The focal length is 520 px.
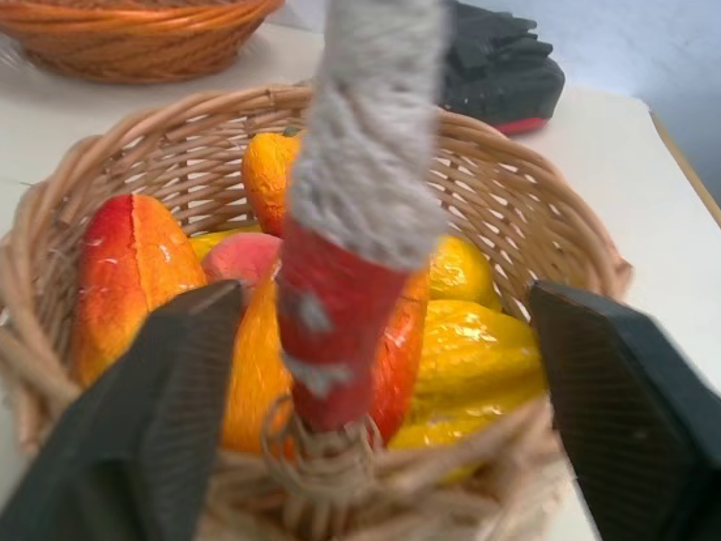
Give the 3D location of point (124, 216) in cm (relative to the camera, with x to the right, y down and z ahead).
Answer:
(-8.9, -2.1, 19.2)

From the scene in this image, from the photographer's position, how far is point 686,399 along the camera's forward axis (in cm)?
6.4

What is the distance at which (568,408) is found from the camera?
8.5cm

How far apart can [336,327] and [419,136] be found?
28mm

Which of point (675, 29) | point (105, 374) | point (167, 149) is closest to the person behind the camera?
point (105, 374)

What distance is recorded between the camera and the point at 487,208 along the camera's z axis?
247 mm

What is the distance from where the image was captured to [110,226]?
18.8 cm

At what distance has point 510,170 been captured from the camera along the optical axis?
9.21 inches

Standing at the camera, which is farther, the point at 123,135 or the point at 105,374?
the point at 123,135

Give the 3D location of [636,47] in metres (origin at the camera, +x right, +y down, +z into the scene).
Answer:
(0.364, -0.294, 0.677)

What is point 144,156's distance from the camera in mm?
222

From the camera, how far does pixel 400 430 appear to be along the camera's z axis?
0.167m

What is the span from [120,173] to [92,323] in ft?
0.250

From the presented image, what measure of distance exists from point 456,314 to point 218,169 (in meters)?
0.138

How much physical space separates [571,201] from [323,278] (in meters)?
0.167

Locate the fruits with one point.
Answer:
(263, 329)

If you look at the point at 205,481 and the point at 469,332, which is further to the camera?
the point at 469,332

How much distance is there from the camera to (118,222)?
19.0 centimetres
